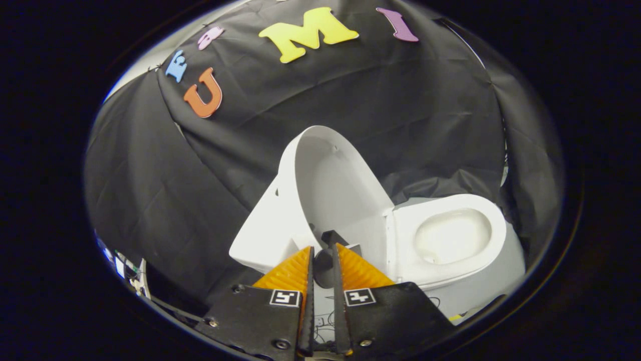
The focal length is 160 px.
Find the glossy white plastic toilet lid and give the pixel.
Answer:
(331, 185)

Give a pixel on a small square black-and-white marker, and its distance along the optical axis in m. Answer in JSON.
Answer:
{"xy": [285, 298], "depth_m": 0.060}

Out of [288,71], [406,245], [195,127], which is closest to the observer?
[406,245]

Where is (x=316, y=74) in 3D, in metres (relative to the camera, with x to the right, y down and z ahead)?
(-0.039, -0.575, 0.583)

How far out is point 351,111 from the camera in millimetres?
723

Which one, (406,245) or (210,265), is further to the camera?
(210,265)

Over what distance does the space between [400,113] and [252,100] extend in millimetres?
785

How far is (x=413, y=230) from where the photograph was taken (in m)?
0.40

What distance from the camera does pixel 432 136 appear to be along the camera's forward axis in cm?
76.8

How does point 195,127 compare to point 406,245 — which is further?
point 195,127

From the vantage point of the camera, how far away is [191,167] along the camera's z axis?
86.8cm

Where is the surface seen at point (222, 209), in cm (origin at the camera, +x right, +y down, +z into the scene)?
(-78.1, 22.7, 102.8)

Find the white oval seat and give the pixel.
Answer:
[450, 236]

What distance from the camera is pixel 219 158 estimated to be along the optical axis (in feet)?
3.10

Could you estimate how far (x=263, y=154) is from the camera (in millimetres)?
912

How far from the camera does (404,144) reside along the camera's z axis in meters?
0.84

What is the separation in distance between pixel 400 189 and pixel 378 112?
65.6cm

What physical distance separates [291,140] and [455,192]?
1139 millimetres

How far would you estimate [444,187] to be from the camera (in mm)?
909

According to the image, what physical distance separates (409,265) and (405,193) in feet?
2.78
